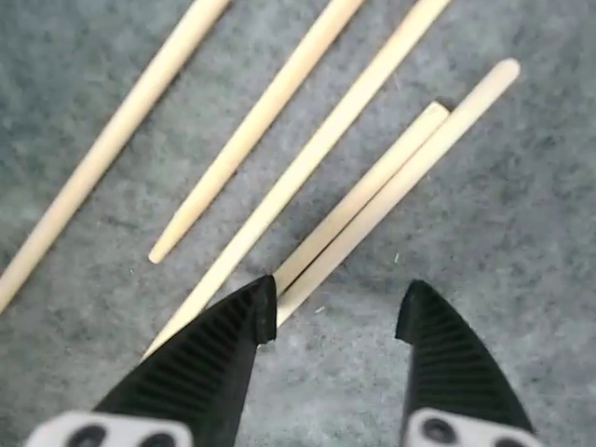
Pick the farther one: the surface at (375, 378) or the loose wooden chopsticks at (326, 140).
the surface at (375, 378)
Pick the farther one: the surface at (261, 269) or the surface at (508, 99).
the surface at (261, 269)
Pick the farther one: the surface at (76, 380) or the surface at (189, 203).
the surface at (76, 380)
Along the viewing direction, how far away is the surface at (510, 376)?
15.2 cm
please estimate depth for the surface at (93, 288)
15.4 cm
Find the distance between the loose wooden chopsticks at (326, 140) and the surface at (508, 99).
5.2 cm
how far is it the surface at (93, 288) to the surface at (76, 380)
4.4 cm
